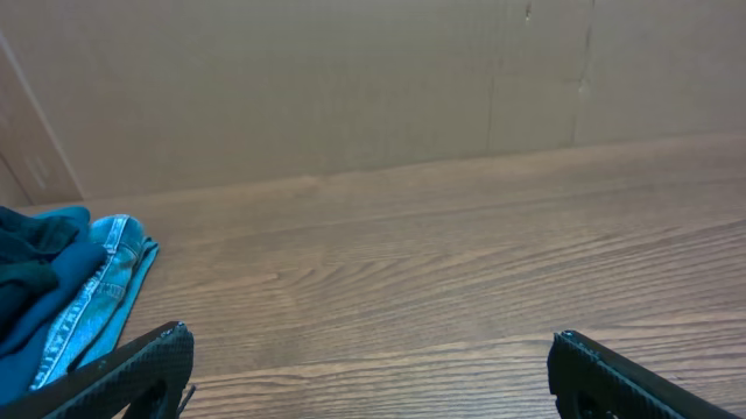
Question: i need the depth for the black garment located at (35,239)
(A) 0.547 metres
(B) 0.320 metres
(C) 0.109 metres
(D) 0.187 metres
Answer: B

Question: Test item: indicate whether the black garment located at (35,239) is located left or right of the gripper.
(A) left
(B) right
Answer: A

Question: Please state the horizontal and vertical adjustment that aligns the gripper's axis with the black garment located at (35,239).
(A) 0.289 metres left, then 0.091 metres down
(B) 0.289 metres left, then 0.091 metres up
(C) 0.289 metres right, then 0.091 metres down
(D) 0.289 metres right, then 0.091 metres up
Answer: A

